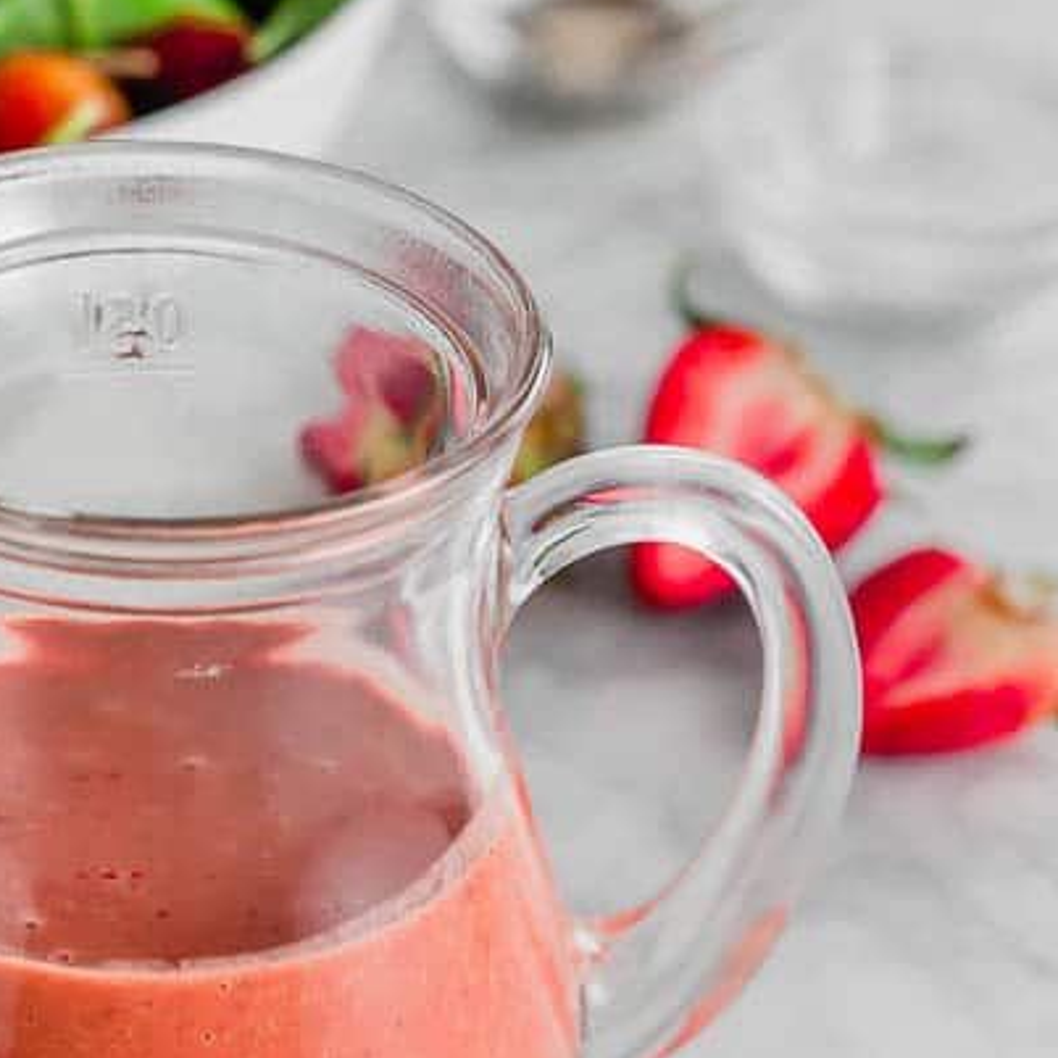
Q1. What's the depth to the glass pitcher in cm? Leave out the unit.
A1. 48.6

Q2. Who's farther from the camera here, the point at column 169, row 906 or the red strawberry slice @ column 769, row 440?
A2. red strawberry slice @ column 769, row 440

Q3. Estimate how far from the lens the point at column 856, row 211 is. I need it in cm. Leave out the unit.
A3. 77.8

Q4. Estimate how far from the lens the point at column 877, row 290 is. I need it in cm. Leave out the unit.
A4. 74.2

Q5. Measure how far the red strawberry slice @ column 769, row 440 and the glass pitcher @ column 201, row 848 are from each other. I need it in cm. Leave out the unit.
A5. 19.7

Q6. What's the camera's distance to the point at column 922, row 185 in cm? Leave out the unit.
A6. 78.7

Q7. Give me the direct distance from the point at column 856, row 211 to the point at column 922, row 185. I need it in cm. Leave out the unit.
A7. 1.6

